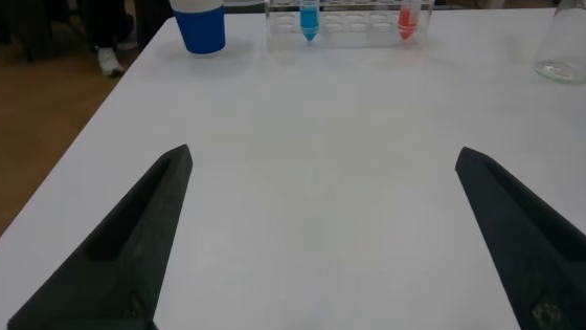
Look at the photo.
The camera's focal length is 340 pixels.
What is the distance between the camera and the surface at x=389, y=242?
26.1 centimetres.
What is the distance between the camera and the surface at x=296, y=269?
24.6 centimetres.
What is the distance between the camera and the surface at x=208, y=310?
22.6 centimetres.
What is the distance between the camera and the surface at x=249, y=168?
32.6 centimetres.
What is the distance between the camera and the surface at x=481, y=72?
45.5 centimetres.
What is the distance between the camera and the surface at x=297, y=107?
40.2 centimetres.
